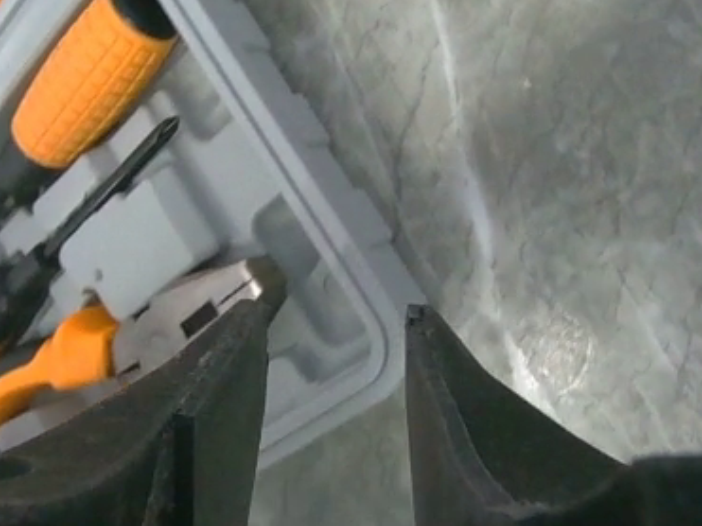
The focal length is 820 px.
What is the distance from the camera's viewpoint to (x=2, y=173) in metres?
0.22

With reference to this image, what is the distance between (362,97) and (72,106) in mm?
72

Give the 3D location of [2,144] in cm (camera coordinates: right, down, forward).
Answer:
(-9.8, -3.3, 23.1)

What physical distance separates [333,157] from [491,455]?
113mm

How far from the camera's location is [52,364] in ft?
0.75

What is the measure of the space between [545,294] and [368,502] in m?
0.08

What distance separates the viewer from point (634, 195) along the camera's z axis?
0.519ft

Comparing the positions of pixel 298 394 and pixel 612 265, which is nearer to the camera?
pixel 612 265

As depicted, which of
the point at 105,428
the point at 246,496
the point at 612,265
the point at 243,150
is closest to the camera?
the point at 105,428

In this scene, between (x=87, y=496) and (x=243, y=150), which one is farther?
(x=243, y=150)

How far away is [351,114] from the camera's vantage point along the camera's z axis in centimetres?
18.7

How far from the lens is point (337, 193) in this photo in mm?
175

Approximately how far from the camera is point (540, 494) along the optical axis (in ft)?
0.23

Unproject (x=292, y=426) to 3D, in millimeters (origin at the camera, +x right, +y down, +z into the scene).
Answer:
(-13, 36, 187)

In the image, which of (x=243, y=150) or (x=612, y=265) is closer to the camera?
(x=612, y=265)

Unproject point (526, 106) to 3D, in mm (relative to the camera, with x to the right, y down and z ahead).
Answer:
(36, -32, 165)

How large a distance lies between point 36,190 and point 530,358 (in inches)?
5.66

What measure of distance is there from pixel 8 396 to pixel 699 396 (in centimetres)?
18.8

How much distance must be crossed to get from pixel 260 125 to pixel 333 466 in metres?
0.09

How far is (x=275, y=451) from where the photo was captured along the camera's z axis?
0.19 m

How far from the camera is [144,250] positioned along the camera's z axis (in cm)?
20.6

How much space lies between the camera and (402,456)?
204 mm

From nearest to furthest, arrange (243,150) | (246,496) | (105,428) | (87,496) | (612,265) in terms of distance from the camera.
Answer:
(87,496) → (105,428) → (246,496) → (612,265) → (243,150)
